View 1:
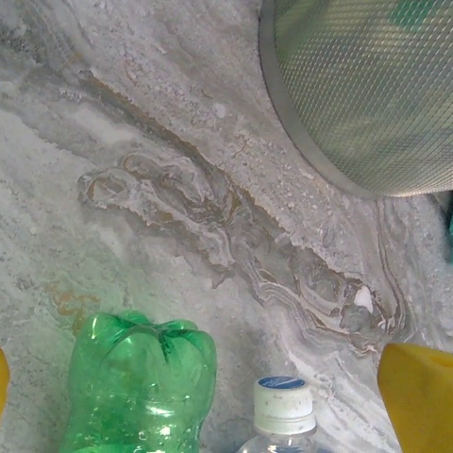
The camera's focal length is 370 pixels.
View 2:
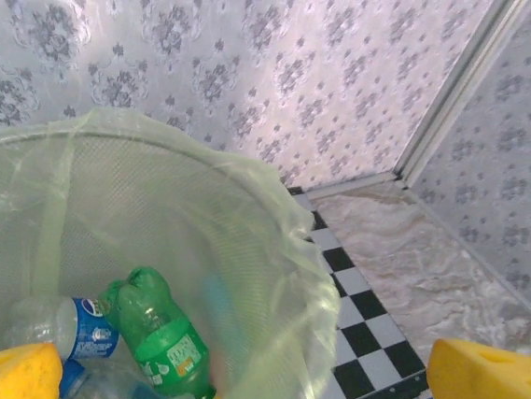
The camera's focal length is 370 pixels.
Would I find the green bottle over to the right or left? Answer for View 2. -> Left.
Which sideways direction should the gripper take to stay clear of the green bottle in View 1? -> Right.
